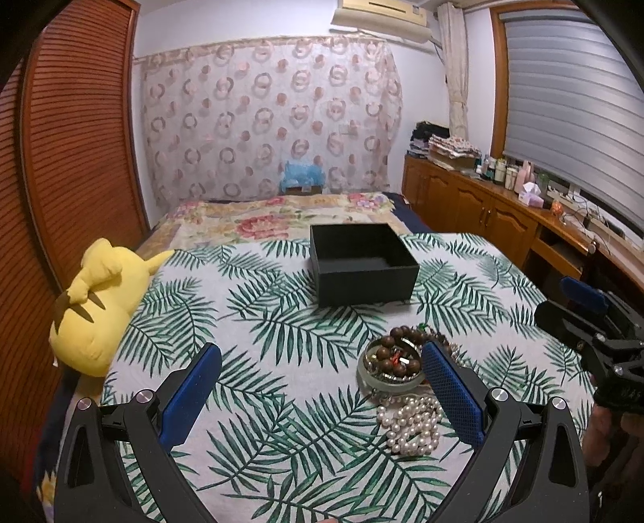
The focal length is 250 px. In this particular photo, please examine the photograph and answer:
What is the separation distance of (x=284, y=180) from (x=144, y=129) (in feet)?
4.71

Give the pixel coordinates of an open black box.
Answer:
[362,263]

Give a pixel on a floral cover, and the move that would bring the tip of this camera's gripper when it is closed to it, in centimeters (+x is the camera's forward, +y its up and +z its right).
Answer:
(282,217), offset (114.1, 33.2, -20.8)

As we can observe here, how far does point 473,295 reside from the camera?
1.092 ft

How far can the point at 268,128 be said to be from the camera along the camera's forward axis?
1.79 meters

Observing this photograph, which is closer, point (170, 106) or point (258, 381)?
point (258, 381)

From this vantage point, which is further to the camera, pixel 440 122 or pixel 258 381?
pixel 440 122

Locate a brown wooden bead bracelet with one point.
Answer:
(397,354)

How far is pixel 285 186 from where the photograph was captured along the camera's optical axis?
2003 mm

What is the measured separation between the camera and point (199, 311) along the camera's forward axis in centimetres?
29.9

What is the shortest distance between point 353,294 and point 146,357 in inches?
10.70

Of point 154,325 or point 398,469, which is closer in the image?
point 398,469

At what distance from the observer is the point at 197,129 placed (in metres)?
1.64

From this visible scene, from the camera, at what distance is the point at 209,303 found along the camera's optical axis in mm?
313

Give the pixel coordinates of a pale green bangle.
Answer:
(393, 380)

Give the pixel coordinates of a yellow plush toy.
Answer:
(97, 306)

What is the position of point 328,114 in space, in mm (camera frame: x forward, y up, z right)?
(1804, 1360, 58)

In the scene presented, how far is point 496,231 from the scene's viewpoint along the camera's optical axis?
3.933 ft

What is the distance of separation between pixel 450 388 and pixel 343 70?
2315 mm

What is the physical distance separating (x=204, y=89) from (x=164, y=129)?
1.590ft

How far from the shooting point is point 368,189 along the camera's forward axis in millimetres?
2161

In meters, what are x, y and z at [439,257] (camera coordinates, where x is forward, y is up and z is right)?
(0.418, 0.030, 0.216)
